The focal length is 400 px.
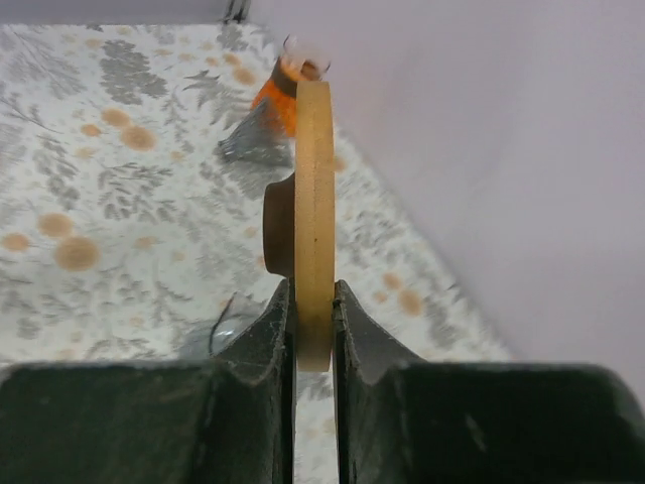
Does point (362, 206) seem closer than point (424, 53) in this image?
No

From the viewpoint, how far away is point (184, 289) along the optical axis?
44.8 cm

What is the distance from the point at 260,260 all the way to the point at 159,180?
0.164 metres

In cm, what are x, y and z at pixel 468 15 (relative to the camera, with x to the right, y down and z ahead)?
(19.2, -29.7, 50.9)

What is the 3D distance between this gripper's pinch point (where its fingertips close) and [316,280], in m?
0.032

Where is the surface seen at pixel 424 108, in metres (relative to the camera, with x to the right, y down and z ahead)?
(0.158, -0.205, 0.597)

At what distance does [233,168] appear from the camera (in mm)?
564

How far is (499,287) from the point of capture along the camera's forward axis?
613mm

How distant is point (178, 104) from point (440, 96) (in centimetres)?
38.4

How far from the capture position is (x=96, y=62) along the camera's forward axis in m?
0.549

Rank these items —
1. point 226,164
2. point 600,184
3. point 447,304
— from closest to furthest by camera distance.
point 600,184 → point 226,164 → point 447,304

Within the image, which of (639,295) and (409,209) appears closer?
(639,295)

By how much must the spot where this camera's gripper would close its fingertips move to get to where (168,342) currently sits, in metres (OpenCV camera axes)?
(-0.158, 0.086, 0.264)

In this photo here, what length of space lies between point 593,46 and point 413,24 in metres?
0.234

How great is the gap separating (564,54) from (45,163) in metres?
0.611

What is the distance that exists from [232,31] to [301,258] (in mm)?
736

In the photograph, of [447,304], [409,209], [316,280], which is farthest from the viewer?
[409,209]

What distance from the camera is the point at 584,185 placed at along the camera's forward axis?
485 millimetres

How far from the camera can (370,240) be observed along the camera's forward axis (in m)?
0.613

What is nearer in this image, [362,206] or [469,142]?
[469,142]

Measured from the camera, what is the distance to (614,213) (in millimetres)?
473

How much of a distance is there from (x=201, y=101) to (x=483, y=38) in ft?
1.338

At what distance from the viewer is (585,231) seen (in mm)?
502

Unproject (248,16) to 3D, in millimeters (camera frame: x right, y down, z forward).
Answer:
(-145, -455, 786)

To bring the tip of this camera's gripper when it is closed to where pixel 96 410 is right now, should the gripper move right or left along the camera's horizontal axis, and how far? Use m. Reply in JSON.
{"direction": "left", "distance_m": 0.016}

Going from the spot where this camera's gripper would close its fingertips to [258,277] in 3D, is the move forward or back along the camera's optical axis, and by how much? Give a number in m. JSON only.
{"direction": "forward", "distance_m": 0.347}

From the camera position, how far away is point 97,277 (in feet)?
1.354
